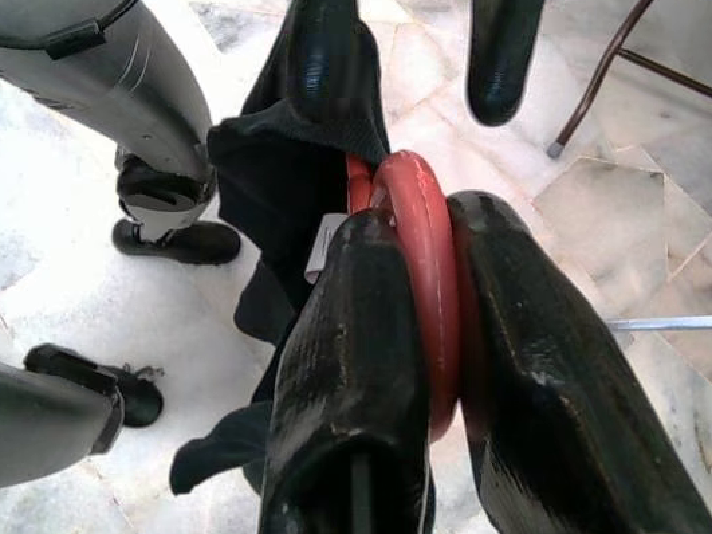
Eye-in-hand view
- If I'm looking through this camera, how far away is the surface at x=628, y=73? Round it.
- 107 centimeters
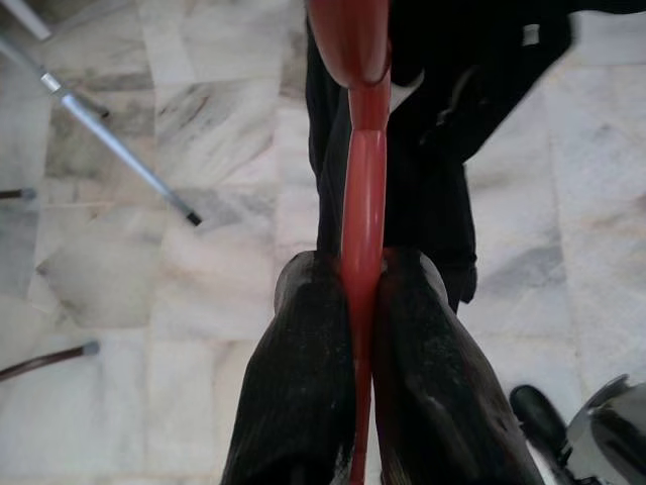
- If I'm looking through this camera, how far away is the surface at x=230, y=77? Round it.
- 100 centimeters
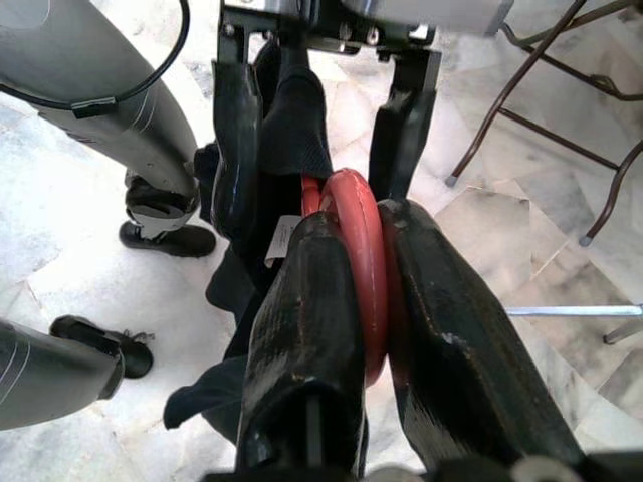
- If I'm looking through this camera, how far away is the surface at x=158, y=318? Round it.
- 77 centimeters
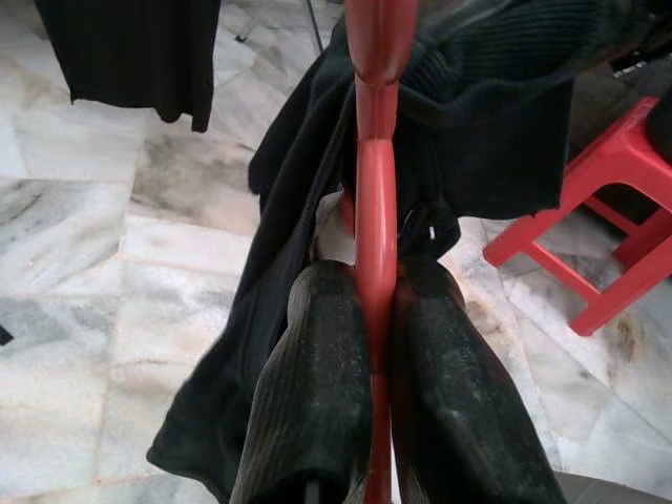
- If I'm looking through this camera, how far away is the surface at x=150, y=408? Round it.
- 76 centimeters
